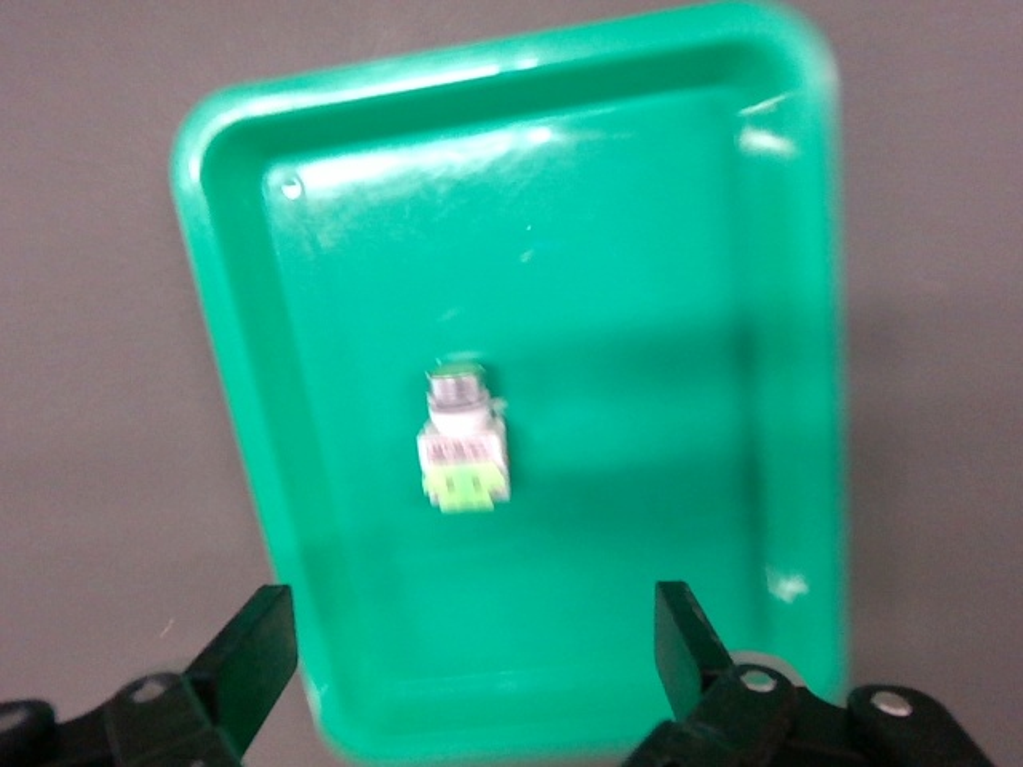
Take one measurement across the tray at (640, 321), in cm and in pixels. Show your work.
Actual size ≈ 26.5 cm
Edge pixels: (242, 452), (842, 348)
Size in the image = √((842 - 242)² + (452 - 348)²) = 609 px
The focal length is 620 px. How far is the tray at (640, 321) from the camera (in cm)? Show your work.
Depth = focal length · actual size / size in the image = 620 · 26.5 / 609 = 27.0 cm
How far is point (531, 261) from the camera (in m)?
0.280
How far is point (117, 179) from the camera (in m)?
0.279
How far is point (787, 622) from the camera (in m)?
0.304
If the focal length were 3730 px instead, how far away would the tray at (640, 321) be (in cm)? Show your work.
Depth = focal length · actual size / size in the image = 3730 · 26.5 / 609 = 162.3 cm
